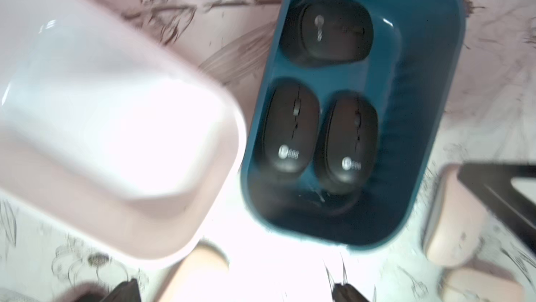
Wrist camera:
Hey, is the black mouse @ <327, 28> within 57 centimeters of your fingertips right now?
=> yep
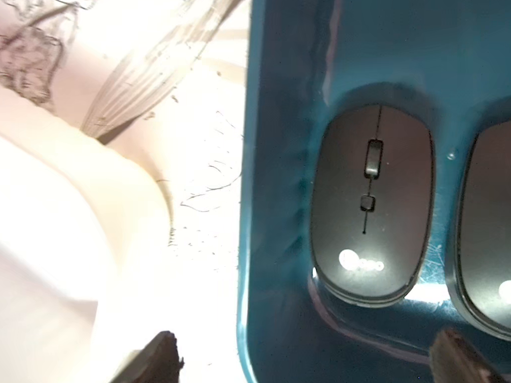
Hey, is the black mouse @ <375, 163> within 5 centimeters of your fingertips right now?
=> nope
